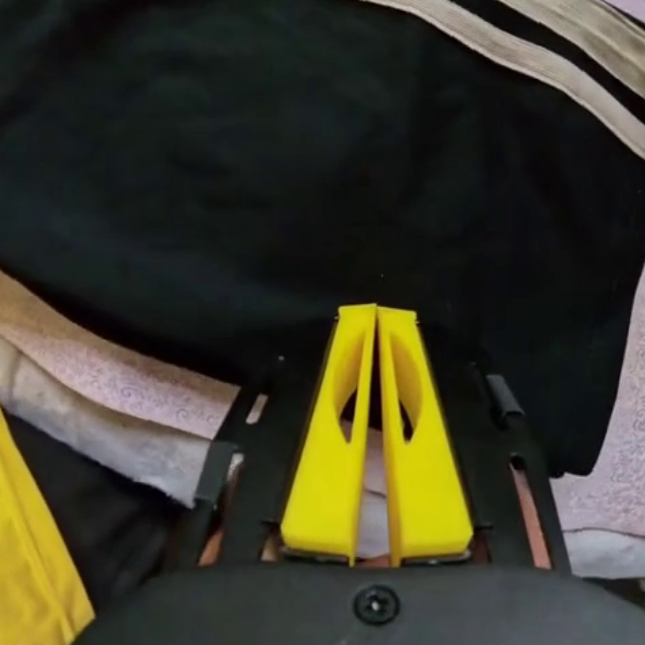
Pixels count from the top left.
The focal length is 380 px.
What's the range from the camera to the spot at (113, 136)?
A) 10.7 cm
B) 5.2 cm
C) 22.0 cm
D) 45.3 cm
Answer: C) 22.0 cm
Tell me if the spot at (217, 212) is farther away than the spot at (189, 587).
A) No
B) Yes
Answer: B) Yes
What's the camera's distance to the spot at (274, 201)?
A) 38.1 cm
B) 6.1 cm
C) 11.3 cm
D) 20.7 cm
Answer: D) 20.7 cm
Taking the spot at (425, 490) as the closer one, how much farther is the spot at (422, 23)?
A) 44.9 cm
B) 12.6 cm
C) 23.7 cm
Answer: B) 12.6 cm
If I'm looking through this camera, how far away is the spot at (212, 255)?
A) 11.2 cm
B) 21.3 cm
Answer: B) 21.3 cm
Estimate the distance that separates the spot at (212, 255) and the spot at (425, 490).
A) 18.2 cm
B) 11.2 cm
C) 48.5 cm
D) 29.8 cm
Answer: A) 18.2 cm
